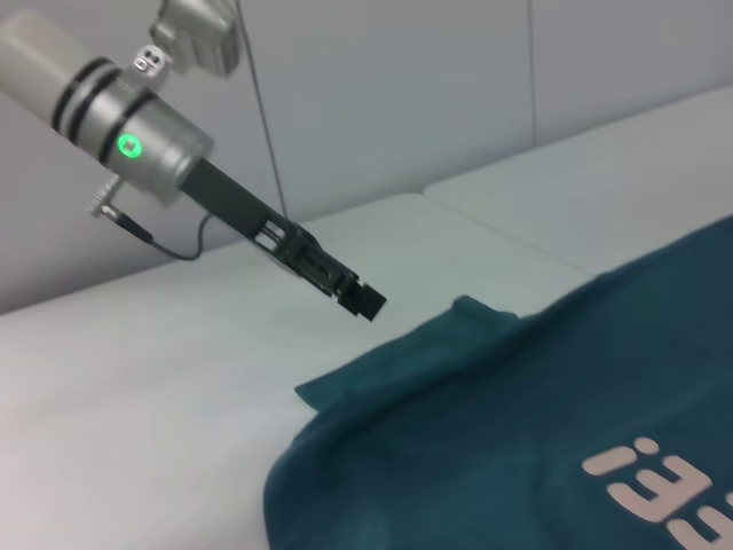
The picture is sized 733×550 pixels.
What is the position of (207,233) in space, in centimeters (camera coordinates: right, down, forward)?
(-20.5, -6.0, 86.5)

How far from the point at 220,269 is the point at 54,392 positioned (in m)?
0.24

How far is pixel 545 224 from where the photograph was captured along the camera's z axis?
766 mm

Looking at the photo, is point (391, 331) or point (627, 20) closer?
point (391, 331)

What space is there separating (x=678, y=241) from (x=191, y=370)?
1.545 ft

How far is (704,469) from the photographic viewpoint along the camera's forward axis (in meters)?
0.41

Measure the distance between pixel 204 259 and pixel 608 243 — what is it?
45.9 centimetres

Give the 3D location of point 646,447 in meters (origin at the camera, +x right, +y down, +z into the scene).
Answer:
(0.170, 0.103, 0.436)

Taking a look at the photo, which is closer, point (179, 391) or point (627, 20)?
point (179, 391)

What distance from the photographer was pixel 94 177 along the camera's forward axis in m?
0.78

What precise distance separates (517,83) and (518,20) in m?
0.08

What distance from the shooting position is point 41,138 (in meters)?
0.74

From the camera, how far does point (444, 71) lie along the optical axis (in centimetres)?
91.5

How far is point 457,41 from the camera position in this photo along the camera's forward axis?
0.91 meters

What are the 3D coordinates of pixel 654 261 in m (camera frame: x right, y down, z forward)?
(0.257, -0.018, 0.638)

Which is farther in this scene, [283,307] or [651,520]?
[283,307]

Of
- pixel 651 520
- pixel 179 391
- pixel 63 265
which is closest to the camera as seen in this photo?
pixel 651 520

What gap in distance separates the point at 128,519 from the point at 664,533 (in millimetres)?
323

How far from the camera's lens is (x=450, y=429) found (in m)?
0.48

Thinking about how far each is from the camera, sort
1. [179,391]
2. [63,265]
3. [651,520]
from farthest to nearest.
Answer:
[63,265] → [179,391] → [651,520]

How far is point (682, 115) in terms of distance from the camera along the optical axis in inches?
41.06

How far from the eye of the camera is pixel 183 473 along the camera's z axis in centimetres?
48.3

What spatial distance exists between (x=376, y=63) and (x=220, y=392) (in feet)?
1.60
